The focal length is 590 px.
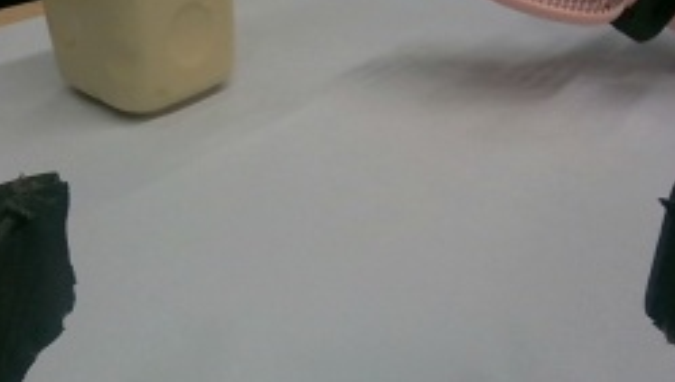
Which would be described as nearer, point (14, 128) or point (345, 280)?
point (345, 280)

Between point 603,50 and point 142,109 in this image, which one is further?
point 603,50

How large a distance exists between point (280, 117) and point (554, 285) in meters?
0.17

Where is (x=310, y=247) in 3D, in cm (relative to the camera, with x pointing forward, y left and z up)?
(23.5, 1.1, -2.3)

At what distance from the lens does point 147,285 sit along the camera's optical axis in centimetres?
21.2

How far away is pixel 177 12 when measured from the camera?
0.29 m

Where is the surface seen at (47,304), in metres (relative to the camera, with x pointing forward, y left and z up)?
(0.082, 0.041, -0.016)

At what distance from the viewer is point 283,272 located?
0.730 ft

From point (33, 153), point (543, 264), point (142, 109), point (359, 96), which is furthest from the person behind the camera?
point (359, 96)

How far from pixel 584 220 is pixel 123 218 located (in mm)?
198

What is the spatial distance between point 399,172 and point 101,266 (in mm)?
141

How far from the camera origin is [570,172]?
0.968 feet

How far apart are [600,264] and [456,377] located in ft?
0.29

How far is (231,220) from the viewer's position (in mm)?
245

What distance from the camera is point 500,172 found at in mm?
291

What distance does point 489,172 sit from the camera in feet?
0.95

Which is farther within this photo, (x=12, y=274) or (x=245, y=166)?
(x=245, y=166)

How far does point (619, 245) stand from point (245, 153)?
0.564 feet

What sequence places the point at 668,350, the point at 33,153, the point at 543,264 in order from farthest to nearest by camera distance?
1. the point at 33,153
2. the point at 543,264
3. the point at 668,350

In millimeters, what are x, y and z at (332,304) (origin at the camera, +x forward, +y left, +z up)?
(212, 2, -41)

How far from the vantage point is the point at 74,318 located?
0.20 meters

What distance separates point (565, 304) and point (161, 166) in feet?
0.60

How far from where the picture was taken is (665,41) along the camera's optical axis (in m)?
0.45
